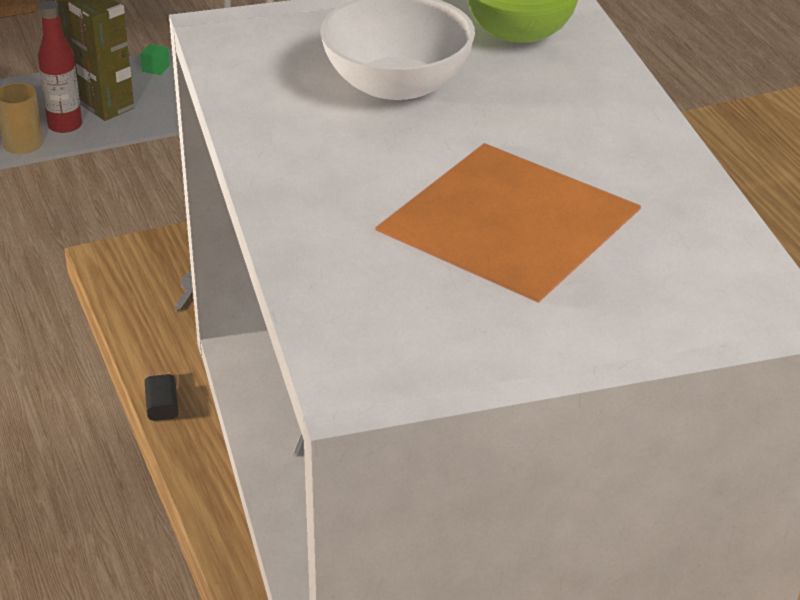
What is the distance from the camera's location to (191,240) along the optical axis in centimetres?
120.2

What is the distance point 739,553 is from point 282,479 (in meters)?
0.350

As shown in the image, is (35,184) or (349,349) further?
(35,184)

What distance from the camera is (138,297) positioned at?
1.329 m

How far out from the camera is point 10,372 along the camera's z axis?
237.7 cm

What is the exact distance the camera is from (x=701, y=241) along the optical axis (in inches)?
35.91

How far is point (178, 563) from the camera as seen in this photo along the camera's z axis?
2.092 meters

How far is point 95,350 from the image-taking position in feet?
7.932

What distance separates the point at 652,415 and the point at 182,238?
2.124ft

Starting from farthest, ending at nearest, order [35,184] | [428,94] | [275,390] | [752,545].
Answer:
[35,184] > [275,390] > [428,94] > [752,545]

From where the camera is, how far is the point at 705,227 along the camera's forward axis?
923 mm

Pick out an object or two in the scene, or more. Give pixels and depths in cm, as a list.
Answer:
- charger (161,396): 121.2 cm
- bowl (397,45): 106.1 cm

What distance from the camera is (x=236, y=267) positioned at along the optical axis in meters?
1.228

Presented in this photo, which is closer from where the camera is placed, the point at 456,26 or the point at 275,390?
the point at 456,26

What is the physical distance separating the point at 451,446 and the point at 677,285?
0.532 ft

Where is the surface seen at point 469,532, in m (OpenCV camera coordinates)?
(0.036, 0.120, 0.852)

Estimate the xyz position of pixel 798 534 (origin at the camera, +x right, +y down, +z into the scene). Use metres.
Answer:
(0.224, 0.132, 0.927)

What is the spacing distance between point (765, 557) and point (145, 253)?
63.7 centimetres
